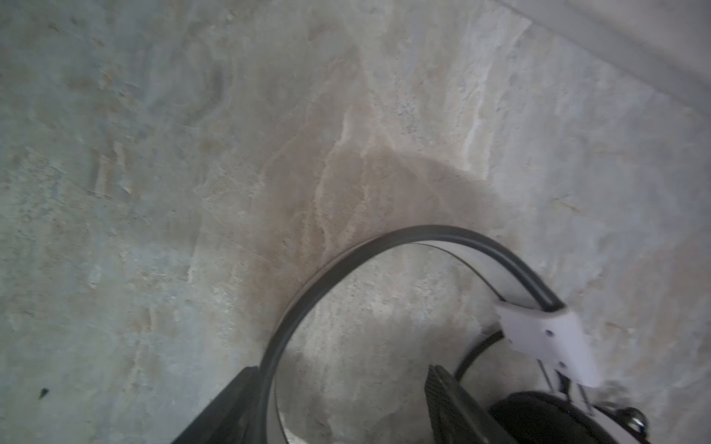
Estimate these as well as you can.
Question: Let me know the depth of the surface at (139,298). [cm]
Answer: 12.8

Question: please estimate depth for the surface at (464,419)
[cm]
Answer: 6.6

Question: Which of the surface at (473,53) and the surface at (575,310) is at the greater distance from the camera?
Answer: surface at (575,310)

